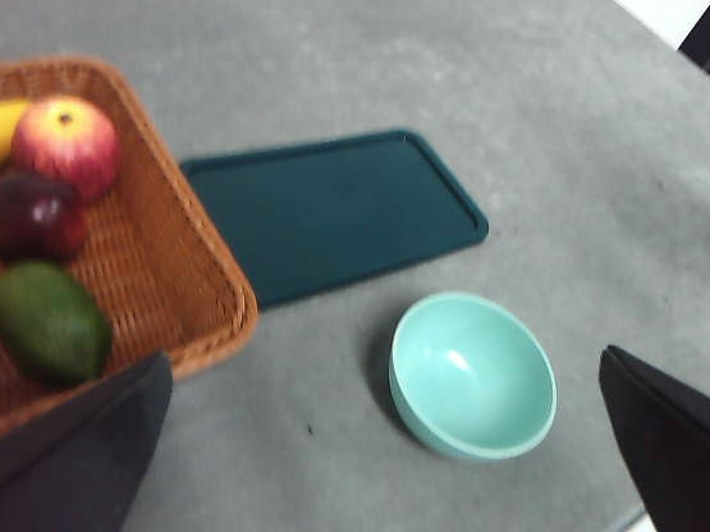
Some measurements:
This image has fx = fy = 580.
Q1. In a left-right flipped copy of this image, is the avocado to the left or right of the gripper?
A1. right

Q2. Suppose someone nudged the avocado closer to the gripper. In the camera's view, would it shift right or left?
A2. right

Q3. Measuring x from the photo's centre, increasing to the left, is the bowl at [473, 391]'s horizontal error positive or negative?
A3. negative

